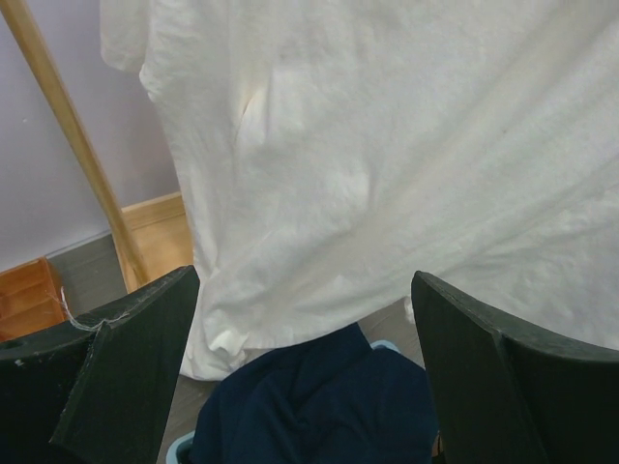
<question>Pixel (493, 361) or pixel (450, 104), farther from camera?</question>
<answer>Pixel (450, 104)</answer>
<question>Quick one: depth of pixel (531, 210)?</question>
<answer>224 mm</answer>
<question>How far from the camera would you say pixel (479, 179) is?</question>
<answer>228 mm</answer>
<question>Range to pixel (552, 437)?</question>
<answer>67 mm</answer>
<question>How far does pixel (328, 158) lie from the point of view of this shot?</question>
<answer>267 mm</answer>
